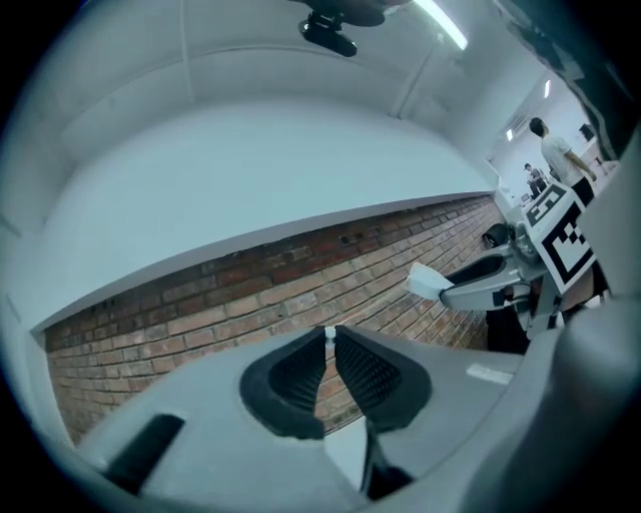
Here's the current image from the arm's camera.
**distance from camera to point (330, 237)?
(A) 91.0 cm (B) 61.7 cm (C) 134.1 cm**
B

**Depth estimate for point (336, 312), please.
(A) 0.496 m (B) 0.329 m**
A

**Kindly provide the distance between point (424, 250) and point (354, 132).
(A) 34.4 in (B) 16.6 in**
A

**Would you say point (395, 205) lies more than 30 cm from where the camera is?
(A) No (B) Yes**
B

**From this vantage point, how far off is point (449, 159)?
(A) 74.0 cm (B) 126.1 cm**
B

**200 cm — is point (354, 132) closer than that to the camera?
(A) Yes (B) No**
A

